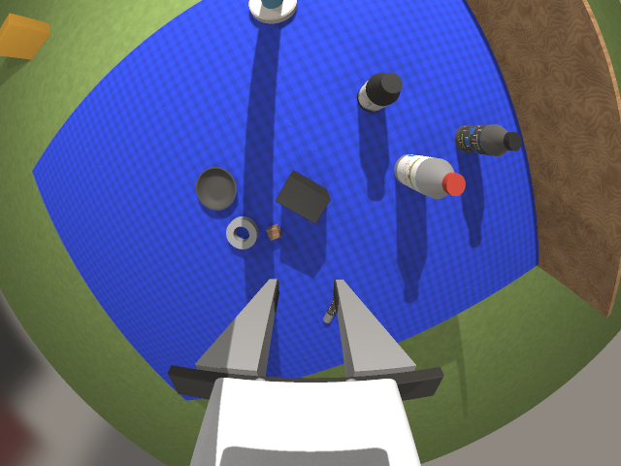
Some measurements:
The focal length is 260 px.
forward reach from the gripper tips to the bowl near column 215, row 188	33.1 centimetres
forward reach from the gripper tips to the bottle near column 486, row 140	22.3 centimetres
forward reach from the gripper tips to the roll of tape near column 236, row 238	31.9 centimetres
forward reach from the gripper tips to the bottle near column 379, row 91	22.0 centimetres
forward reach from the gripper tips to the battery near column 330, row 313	30.9 centimetres
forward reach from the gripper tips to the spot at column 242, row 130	33.7 centimetres
